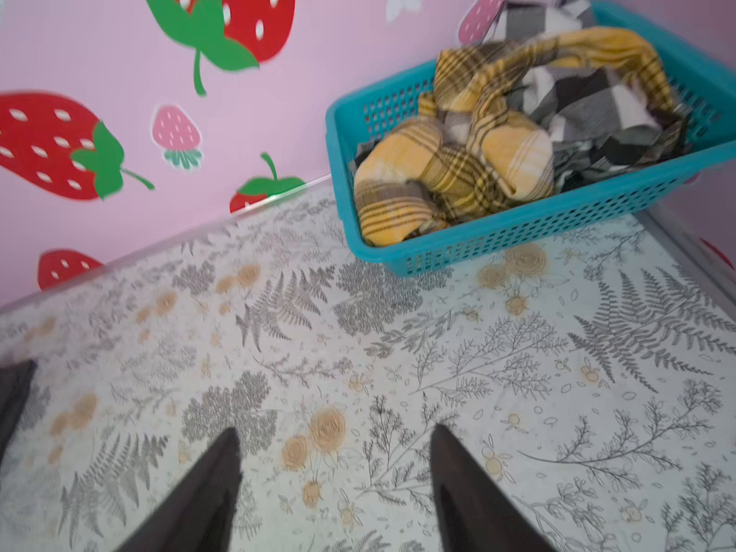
**Compute the depth of the spot at x=13, y=64 in camera coordinates.**
31.5 centimeters

**Estimate the real-world distance between the teal basket near x=520, y=239 and the spot at x=604, y=413.**
16.7 centimeters

**Of the teal basket near x=520, y=239 and the spot at x=165, y=202, which has the smaller depth?**
the teal basket near x=520, y=239

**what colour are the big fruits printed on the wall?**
red

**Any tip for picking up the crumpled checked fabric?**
Pinch a raised fold from above and lift slowly so it doesn't snag on the rim.

**Which one is farther, camera-wise: the spot at x=660, y=434 or the spot at x=253, y=134?**
the spot at x=253, y=134

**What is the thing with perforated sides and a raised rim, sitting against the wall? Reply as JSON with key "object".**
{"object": "basket"}

